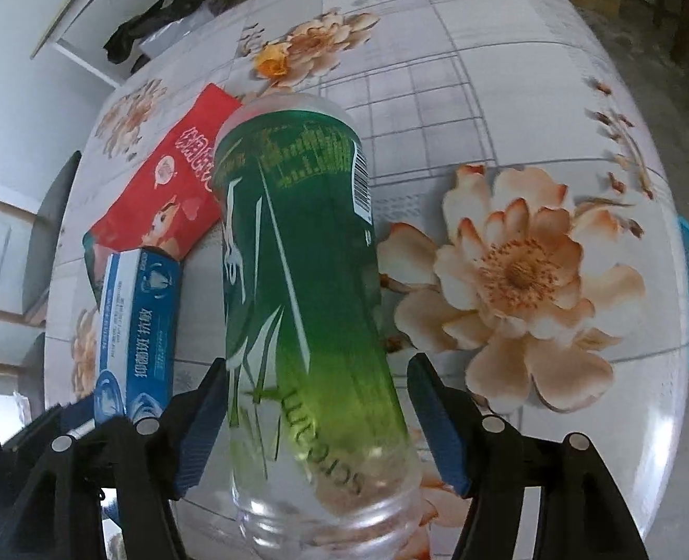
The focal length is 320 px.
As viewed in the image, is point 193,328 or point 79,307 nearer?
point 193,328

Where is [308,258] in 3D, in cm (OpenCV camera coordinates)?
(-1.1, -0.7, 9.6)

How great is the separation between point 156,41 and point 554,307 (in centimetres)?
117.6

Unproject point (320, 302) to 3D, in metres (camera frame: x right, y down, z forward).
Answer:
(-0.007, 0.007, 0.093)

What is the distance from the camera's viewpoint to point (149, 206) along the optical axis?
236 mm

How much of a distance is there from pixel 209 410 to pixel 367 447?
48mm

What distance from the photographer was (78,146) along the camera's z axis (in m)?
1.027

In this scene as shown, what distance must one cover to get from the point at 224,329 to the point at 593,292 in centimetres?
19.4

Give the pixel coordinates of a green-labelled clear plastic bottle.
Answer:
(300, 272)

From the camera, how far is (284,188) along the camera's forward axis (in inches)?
3.99

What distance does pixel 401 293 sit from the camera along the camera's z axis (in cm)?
14.8

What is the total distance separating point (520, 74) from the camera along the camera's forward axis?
5.70 inches

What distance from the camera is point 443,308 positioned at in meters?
0.138

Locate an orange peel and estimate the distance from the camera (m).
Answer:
(269, 63), 0.214 m

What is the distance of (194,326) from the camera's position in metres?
0.187

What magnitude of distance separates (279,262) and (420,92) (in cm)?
14.7

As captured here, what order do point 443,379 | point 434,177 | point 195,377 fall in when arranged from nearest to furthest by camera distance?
1. point 443,379
2. point 434,177
3. point 195,377

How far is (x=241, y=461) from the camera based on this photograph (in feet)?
0.271

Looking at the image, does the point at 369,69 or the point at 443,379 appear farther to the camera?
the point at 369,69
